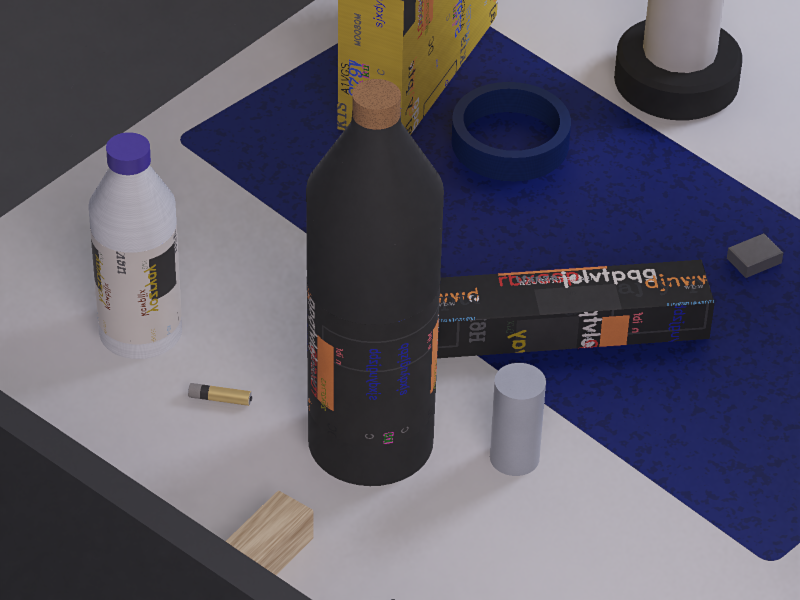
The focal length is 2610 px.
Between the bottle at <135, 253> and the box at <574, 308>, what's the distance in m? Just the number.
0.32
What is the depth value of the block at <754, 255> in m? Just the number.
1.95
distance from camera to the box at <574, 308> in m? Just the number.
1.87
Determine whether the bottle at <135, 253> is located at a distance greater than 4 m from the camera.
No.
What distance separates the surface at <426, 4> from the camera in m? Just the number.
2.00
